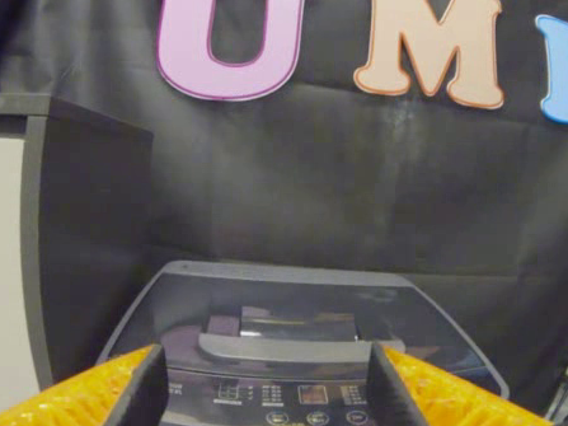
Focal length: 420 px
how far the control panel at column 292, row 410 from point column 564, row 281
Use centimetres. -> about 83.2 centimetres
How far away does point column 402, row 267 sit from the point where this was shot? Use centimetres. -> about 78.5 centimetres
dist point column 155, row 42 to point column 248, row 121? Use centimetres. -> about 25.0 centimetres
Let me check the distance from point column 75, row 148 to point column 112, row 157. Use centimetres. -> about 9.1 centimetres
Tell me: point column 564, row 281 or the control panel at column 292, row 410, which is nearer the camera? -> the control panel at column 292, row 410
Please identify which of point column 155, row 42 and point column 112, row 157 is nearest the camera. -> point column 112, row 157
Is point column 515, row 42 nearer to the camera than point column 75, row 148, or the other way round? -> point column 75, row 148
